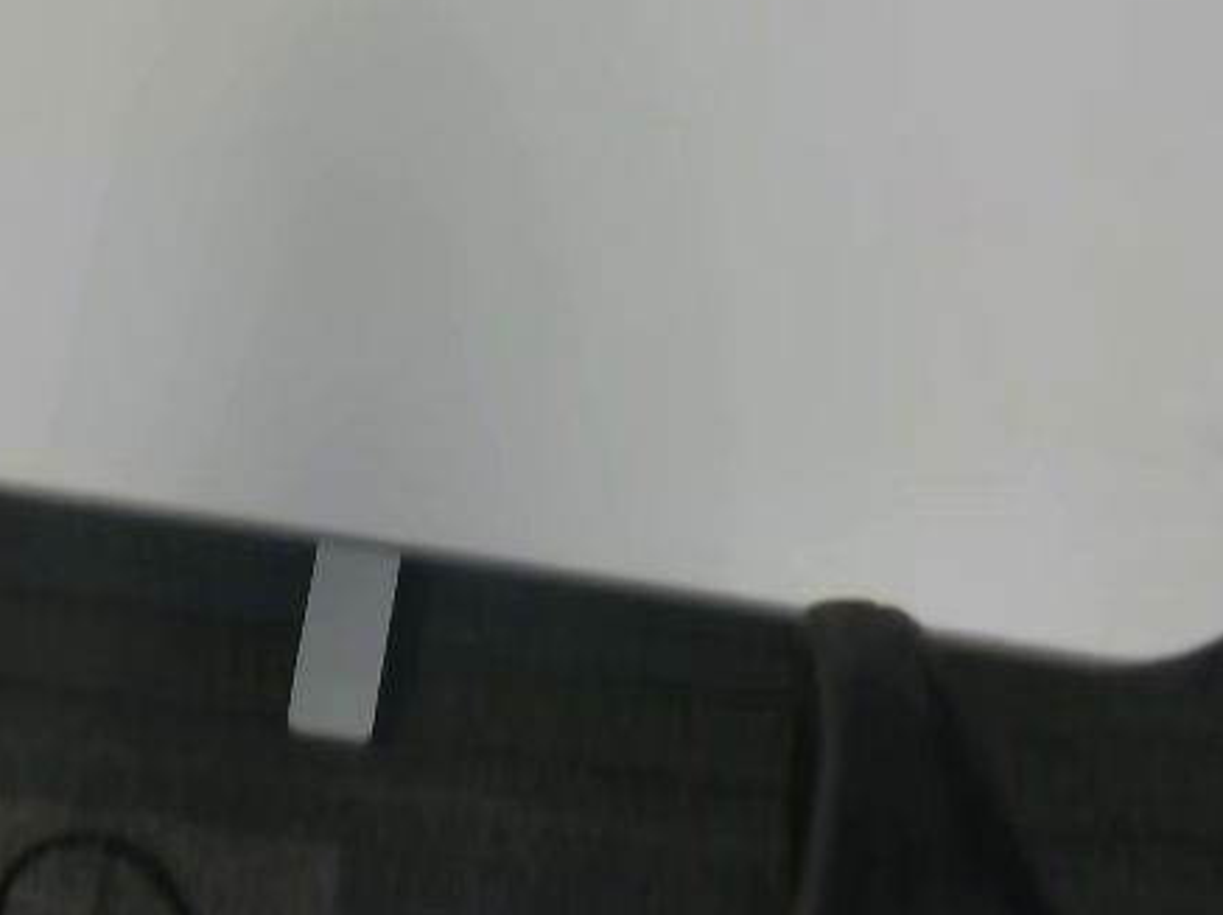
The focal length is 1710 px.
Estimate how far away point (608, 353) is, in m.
0.477
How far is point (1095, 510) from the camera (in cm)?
46.2
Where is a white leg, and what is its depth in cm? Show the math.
Location: (334, 703)
Edges: (303, 636), (386, 650)
Apparent span = √((386 − 303)² + (650 − 636)²) = 84 px
Physical span ≈ 6.1 cm
Depth = focal length × physical span ÷ apparent span = 1710 × 6.1 ÷ 84 = 124.2 cm
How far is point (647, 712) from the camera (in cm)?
124.5
